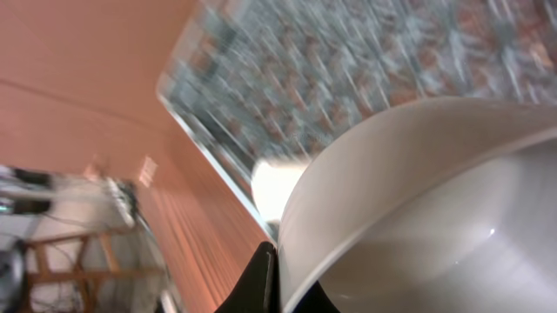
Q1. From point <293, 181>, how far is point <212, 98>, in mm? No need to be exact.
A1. 294 mm.

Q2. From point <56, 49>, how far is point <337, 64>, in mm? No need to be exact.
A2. 415 mm.

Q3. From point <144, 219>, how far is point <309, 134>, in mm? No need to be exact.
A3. 448 mm.

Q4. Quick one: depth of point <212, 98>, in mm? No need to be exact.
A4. 507 mm.

